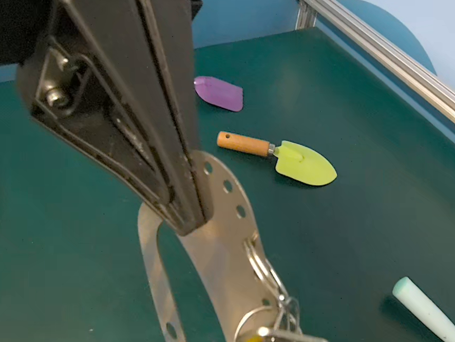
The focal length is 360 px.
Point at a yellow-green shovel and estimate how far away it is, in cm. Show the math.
Pixel: (301, 163)
Endpoints: (221, 131), (335, 176)
Size in the image = √((335 - 221)² + (176 - 131)²) = 123 px
Physical size ≈ 18.6 cm
Distance from the camera = focal length × physical size / size in the image = 360 × 18.6 / 123 = 54.4 cm
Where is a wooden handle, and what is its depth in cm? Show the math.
Pixel: (230, 140)
Endpoints: (217, 138), (269, 149)
Size in the image = √((269 - 217)² + (149 - 138)²) = 53 px
Physical size ≈ 8.0 cm
Distance from the camera = focal length × physical size / size in the image = 360 × 8.0 / 53 = 54.3 cm
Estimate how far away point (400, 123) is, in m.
0.661
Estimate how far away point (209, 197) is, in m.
0.134
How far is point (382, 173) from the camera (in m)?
0.568
